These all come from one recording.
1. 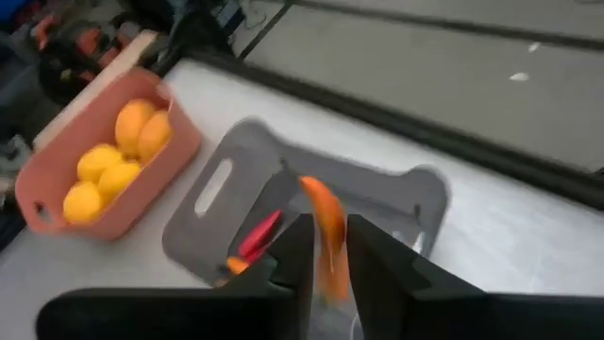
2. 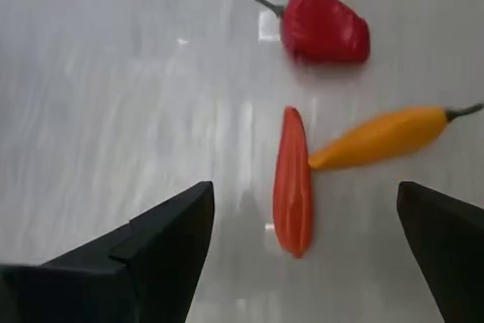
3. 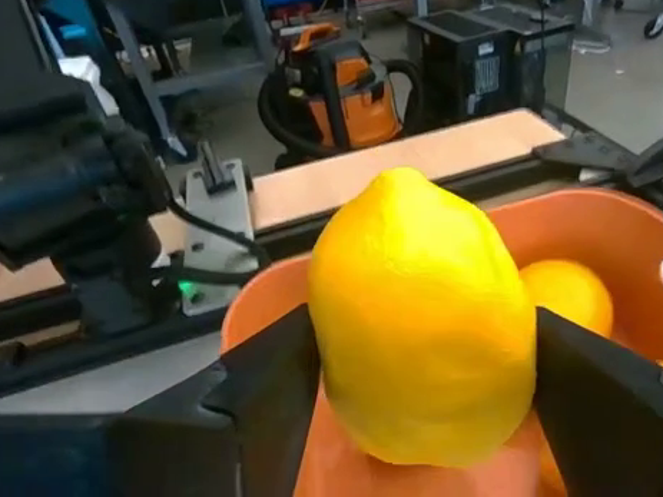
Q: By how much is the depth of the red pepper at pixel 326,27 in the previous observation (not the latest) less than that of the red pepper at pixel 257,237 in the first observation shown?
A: 0.176 meters
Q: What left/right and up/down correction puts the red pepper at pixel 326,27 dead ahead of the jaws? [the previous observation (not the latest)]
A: 0.008 meters to the right, 0.055 meters up
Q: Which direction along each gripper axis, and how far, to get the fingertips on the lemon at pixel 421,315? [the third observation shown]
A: 0.003 meters to the left, 0.013 meters up, 0.020 meters back
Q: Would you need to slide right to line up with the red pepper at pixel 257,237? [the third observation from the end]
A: no
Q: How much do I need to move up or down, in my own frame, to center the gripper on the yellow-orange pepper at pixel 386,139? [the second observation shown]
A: 0.015 meters up
